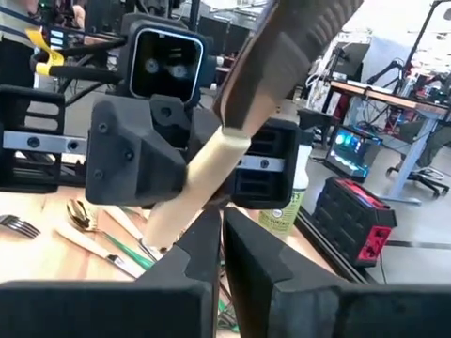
To centre the pale handle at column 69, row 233 in a zoomed-in view, which direction should the image itself be dragged, left or right? Answer in JSON.
Answer: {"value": "right"}
If arms enter from the left and right edges of the photo and the nearer arm always does the grasp, should the right arm take the pale handle? Answer in JSON.
Answer: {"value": "no"}
